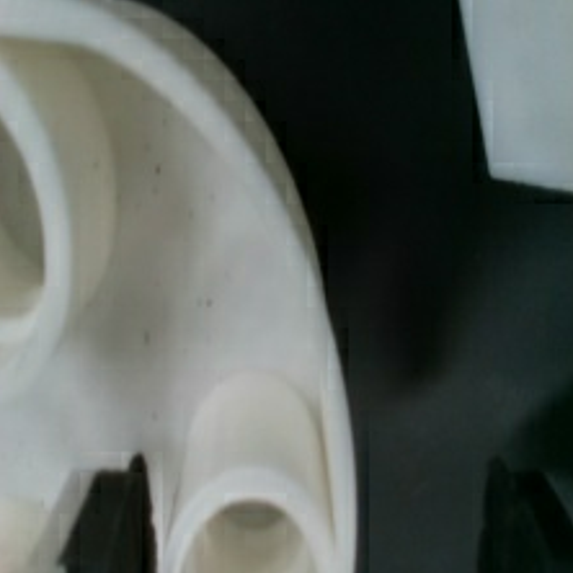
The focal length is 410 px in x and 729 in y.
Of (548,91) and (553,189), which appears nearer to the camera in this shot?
(548,91)

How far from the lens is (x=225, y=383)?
9.0 centimetres

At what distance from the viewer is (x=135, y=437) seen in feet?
0.299

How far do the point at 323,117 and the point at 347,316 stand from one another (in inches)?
1.07

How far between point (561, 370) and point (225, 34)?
3.72 inches

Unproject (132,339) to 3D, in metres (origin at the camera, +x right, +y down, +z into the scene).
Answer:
(-0.033, 0.006, 0.087)

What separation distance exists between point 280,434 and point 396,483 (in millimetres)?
43

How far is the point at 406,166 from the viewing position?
92 millimetres

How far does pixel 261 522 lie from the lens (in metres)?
0.102

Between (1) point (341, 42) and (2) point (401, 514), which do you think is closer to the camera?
(1) point (341, 42)

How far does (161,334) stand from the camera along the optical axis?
8.7 centimetres

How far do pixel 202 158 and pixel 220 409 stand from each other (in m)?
0.029

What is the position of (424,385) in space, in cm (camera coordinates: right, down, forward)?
(3.5, 1.4, 10.3)

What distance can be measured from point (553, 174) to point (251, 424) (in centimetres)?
6.5

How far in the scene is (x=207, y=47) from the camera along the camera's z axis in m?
0.086

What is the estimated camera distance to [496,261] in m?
0.098

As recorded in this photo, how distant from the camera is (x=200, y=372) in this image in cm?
8.9

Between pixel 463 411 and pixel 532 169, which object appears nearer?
pixel 532 169

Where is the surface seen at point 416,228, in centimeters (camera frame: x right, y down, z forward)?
(3.1, -0.8, 9.5)

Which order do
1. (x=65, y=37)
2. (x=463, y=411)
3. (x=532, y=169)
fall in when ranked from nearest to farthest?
(x=65, y=37)
(x=532, y=169)
(x=463, y=411)

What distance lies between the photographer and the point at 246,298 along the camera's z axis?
87mm

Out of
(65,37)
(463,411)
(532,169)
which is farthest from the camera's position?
(463,411)

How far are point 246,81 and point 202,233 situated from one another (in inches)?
0.82
